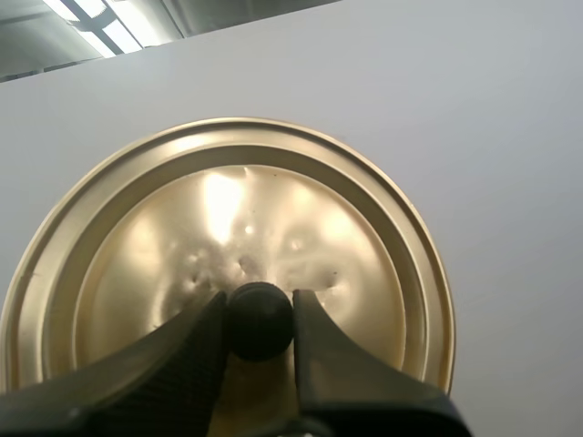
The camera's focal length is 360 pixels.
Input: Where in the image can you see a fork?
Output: Not in frame
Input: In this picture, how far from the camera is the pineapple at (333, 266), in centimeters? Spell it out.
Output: No pineapple in this image
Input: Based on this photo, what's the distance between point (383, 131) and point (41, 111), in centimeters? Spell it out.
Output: Thirty-three centimetres
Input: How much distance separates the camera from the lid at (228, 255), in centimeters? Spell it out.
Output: Fourteen centimetres
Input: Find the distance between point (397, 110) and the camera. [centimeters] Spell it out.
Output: Thirty-three centimetres
